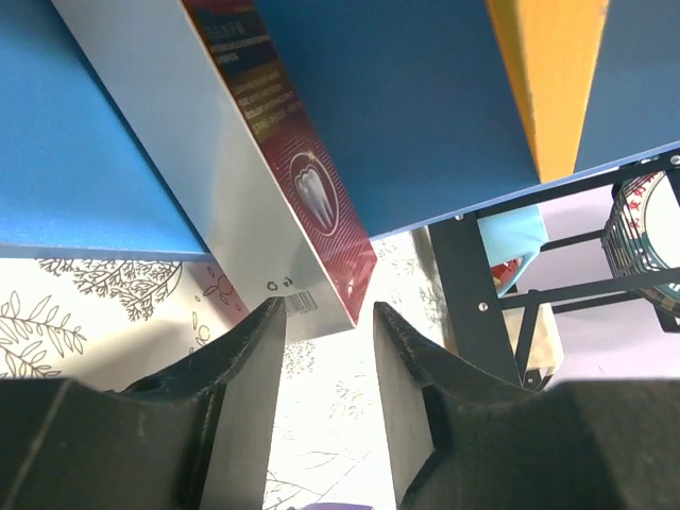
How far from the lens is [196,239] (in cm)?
15.9

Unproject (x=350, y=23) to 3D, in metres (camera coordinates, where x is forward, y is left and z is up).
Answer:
(0.185, -0.008, 0.105)

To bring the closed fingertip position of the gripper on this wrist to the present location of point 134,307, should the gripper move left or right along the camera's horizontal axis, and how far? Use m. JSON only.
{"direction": "left", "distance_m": 0.066}

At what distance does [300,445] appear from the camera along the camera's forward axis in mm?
199

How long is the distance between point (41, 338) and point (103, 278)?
0.026 metres

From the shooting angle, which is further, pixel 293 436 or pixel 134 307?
pixel 293 436

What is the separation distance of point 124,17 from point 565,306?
0.702 metres

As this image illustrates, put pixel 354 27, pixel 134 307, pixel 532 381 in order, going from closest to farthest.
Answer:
pixel 134 307 < pixel 354 27 < pixel 532 381

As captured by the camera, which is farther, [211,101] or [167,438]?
[211,101]

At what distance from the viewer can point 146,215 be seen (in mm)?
142

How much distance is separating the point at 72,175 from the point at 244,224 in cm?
5.4

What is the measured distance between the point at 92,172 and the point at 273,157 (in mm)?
57

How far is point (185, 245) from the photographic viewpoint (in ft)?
0.503

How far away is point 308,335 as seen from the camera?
167mm

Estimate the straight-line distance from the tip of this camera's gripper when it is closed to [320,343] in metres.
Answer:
0.096

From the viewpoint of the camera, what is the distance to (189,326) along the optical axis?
160 mm

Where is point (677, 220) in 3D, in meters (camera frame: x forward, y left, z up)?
(0.421, -0.353, 0.039)

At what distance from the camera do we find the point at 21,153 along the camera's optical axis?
0.366ft

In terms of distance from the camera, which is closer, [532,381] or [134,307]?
[134,307]

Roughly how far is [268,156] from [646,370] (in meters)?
0.703

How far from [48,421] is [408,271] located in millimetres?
399

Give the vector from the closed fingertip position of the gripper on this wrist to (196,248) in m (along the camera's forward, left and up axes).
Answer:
(0.008, 0.050, 0.022)

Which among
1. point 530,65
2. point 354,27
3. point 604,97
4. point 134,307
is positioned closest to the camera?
point 530,65

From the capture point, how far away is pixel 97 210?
127 millimetres

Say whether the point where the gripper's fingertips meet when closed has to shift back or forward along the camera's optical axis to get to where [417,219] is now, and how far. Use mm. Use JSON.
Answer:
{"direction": "forward", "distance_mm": 49}

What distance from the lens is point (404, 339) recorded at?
10.3cm

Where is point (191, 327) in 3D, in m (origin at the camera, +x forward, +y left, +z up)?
(0.161, 0.054, -0.027)
